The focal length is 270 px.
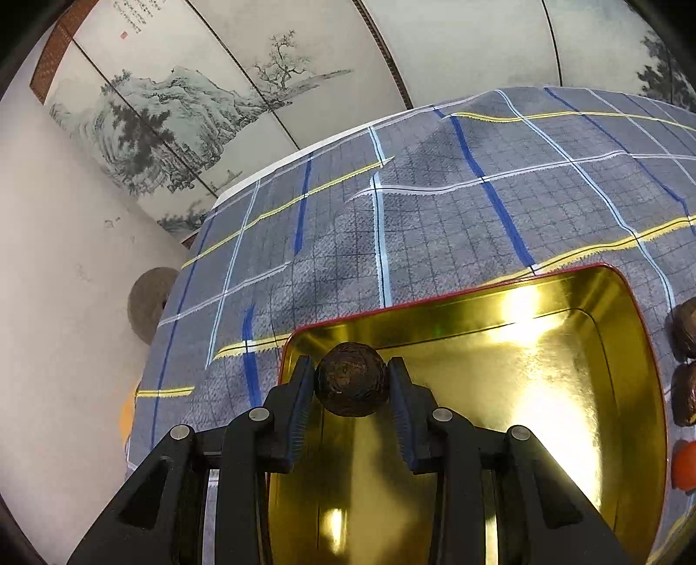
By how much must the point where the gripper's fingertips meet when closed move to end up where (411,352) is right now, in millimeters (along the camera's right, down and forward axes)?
(37, 0, 23)

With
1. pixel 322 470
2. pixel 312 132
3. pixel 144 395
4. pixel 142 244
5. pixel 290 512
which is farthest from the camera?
pixel 142 244

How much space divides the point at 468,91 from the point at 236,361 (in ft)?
2.60

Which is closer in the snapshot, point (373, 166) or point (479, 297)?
point (479, 297)

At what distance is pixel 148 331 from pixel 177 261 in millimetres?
505

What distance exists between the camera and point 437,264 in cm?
17.5

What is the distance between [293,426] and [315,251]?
0.14 meters

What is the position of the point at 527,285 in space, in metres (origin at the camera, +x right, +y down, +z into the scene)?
(0.078, -0.004, 0.098)

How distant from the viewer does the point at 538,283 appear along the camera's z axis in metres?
0.10

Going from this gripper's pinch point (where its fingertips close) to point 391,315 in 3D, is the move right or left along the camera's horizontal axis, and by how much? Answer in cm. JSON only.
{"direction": "right", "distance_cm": 2.0}

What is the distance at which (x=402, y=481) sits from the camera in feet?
0.38

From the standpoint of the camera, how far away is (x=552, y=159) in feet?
0.58

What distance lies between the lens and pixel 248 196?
0.40 meters

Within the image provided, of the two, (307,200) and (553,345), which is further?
(307,200)

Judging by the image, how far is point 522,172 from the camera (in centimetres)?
18.5

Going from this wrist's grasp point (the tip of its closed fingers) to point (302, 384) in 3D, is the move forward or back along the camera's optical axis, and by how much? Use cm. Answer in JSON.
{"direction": "back", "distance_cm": 3.7}

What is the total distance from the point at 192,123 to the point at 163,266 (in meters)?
0.89

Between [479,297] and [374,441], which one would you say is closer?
[479,297]

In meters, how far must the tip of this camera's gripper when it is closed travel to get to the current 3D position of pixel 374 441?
0.05

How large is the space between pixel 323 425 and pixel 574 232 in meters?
0.22

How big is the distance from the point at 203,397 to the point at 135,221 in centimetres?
158.7

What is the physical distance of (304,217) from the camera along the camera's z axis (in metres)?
0.28

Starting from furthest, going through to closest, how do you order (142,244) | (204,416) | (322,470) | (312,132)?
(142,244) > (312,132) > (204,416) > (322,470)

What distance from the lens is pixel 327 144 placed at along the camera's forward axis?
0.38m

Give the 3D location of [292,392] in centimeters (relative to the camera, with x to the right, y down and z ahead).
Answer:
(-2.0, 3.4, 8.7)

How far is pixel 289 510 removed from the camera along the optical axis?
10.1 cm

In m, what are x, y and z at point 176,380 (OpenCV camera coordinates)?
(-0.195, 0.097, 0.244)
